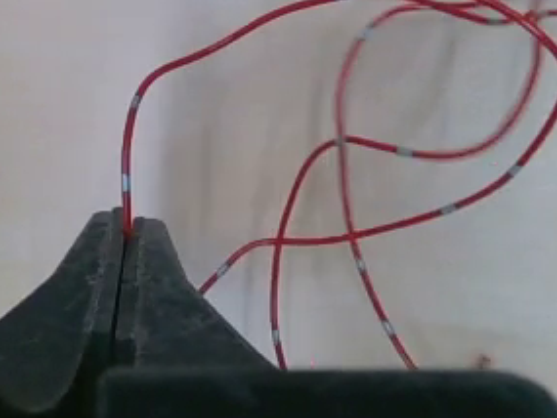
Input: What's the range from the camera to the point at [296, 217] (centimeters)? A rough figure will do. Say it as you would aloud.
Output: nineteen centimetres
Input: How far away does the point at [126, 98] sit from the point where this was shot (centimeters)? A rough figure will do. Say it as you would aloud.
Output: eighteen centimetres
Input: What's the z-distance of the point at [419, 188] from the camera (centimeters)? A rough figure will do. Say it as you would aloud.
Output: eighteen centimetres
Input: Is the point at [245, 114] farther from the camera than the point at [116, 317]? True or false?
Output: true
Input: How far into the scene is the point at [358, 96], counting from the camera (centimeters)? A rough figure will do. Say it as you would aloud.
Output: eighteen centimetres
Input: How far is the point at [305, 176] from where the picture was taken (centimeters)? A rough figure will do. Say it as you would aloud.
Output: nineteen centimetres
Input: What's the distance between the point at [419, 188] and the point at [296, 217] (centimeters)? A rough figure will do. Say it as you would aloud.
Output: three centimetres
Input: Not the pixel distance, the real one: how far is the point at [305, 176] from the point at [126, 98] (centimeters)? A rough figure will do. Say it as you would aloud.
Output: five centimetres
